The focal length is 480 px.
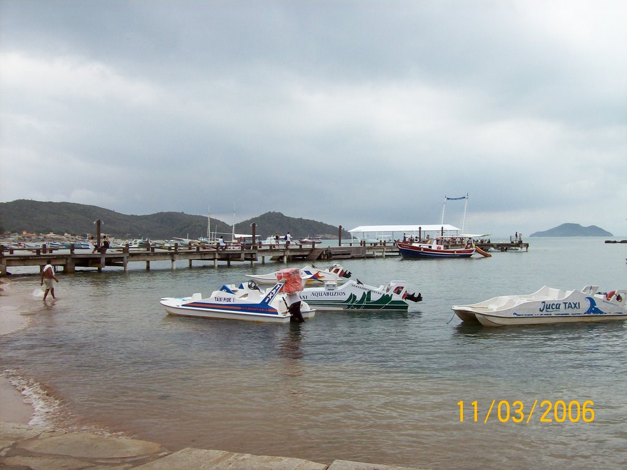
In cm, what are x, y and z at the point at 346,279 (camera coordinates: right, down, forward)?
(219, 297, 3228)

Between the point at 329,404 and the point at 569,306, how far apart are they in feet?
39.1

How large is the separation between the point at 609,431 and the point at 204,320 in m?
13.1

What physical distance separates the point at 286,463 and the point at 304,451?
165 cm

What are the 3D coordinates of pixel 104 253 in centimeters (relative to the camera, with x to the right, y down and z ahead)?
(-1789, 155, 4122)

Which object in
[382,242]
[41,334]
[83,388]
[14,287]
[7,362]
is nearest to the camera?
[83,388]

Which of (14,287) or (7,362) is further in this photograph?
(14,287)

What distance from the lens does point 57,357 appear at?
11.9 metres

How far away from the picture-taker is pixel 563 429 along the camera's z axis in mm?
7609

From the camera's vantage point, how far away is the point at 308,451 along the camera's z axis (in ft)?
21.6

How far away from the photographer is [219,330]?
622 inches

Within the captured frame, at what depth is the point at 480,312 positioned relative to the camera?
52.1 feet

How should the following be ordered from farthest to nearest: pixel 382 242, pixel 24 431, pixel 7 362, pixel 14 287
pixel 382 242 > pixel 14 287 > pixel 7 362 > pixel 24 431

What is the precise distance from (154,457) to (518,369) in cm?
860

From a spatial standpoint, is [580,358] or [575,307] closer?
[580,358]

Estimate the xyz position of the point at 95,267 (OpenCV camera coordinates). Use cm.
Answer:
(-2087, 314, 4619)

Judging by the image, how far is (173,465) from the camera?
5074 mm

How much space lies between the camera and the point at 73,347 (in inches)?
511

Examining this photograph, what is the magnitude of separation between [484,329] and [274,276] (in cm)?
1782

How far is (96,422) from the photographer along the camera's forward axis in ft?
25.1

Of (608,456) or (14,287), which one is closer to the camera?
(608,456)

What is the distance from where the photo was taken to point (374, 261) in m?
63.7

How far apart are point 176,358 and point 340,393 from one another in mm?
4801
